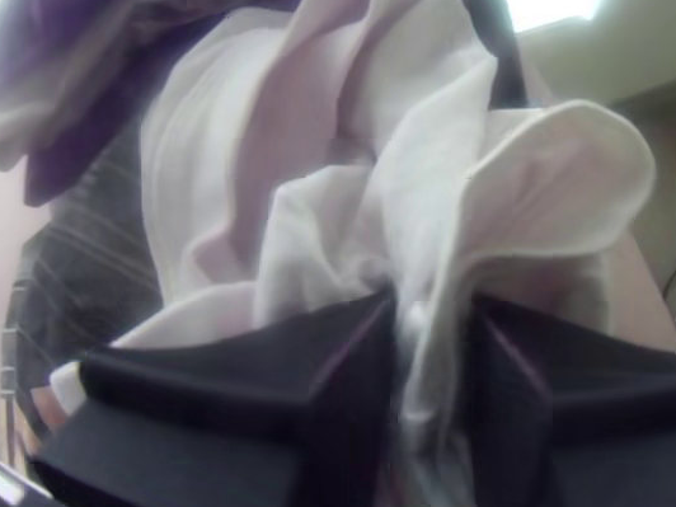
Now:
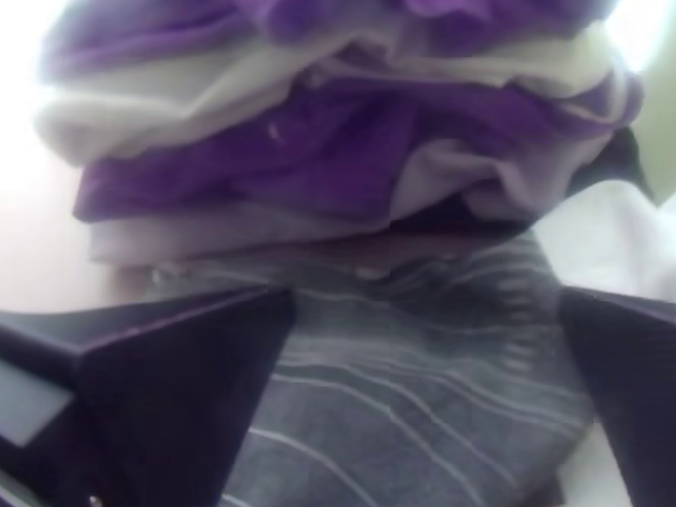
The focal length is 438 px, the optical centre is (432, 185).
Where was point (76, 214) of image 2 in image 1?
[27, 202]
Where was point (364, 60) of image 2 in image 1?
[162, 13]
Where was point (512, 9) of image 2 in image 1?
out of view
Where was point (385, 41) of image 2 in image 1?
out of view
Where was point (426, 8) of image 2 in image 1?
out of view
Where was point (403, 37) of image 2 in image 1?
out of view
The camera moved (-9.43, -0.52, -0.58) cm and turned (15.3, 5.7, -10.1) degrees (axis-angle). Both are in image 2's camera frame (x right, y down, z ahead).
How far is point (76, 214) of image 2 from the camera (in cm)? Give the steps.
Match in image 1: (27, 202)
Lens distortion: too large to triangulate
Estimated depth ≈ 16.2 cm
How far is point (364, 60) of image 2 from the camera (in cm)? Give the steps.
Match in image 1: (162, 13)
Lens distortion: too large to triangulate
Estimated depth ≈ 16.3 cm
